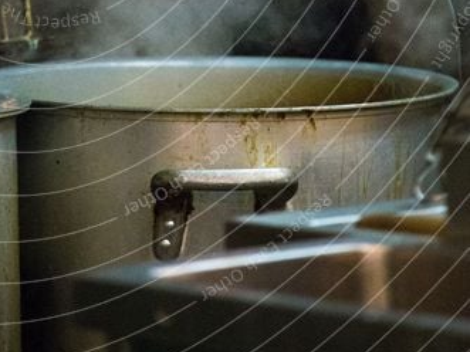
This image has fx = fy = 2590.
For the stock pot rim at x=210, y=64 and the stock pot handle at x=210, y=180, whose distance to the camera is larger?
stock pot rim
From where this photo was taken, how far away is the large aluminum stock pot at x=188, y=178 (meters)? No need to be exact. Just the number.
2.2
